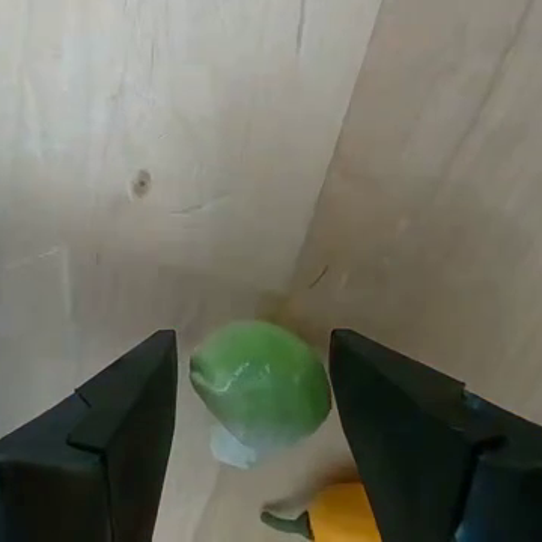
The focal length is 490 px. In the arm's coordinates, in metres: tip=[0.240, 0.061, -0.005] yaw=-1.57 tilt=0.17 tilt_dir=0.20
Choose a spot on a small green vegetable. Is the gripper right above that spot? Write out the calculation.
Small green vegetable: at (261, 383)
Where the gripper would land: (255, 360)
Gap right in the picture ≈ 0.000 m
Gap up in the picture ≈ 0.002 m
Picture right, in the arm's axes = (cos(yaw), sin(yaw)) = (cos(-1.57), sin(-1.57)) = (0.001, -1.000)
Picture up, in the arm's axes = (-sin(yaw), cos(yaw)) = (1.000, 0.001)
Move = gap right × picture right + gap up × picture up = 0.000 × (0.001, -1.000) + 0.002 × (1.000, 0.001) = (0.002, 0.000) m
Target = tip + move = (0.240, 0.061) + (0.002, 0.000) = (0.242, 0.061) m
Distance to move = √(0.002² + 0.000²) = 0.002 m
Lined up (within 0.02 m)? 0.002 < 0.02, so yes
